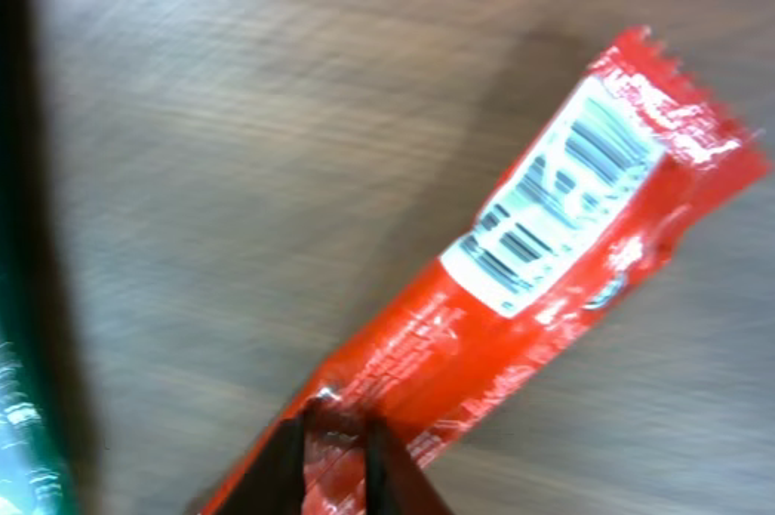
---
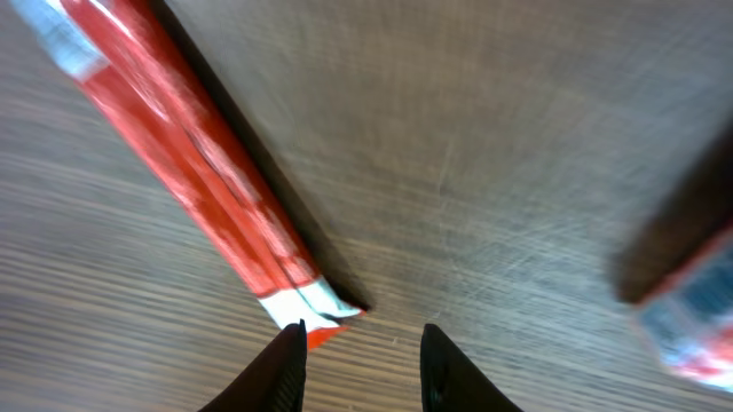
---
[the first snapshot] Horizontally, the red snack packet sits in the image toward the right.
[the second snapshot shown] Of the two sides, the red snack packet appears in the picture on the left.
